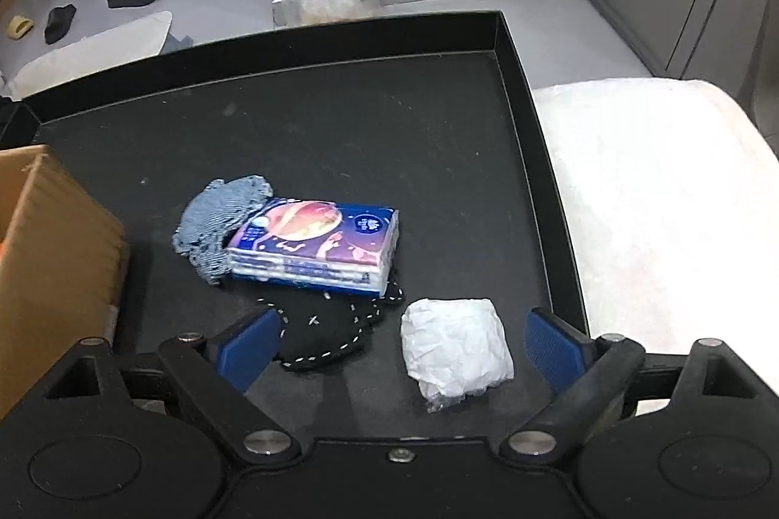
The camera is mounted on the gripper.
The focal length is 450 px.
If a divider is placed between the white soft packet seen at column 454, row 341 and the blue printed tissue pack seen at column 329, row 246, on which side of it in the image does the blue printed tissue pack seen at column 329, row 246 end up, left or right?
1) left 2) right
1
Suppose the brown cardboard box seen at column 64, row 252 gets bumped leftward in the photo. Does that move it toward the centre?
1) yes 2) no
2
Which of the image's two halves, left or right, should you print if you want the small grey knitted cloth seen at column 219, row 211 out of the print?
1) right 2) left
1
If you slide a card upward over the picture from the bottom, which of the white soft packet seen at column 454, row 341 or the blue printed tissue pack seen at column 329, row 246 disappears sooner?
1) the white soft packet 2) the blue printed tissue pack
1
